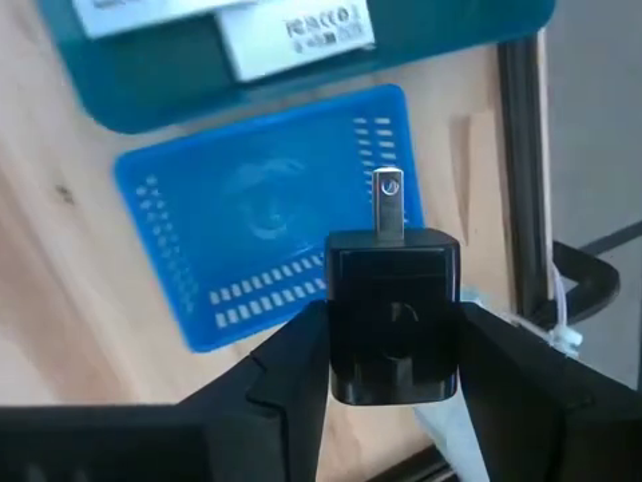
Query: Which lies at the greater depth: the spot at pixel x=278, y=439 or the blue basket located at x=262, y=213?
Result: the blue basket located at x=262, y=213
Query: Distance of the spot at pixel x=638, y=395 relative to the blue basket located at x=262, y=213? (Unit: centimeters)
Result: approx. 24.8 cm
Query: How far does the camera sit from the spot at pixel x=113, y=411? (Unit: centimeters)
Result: approx. 3.7 cm
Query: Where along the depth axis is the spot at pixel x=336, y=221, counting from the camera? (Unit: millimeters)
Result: approx. 306 mm
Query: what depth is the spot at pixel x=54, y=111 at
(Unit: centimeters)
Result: approx. 24.1 cm
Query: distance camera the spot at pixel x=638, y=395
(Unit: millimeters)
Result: approx. 59 mm
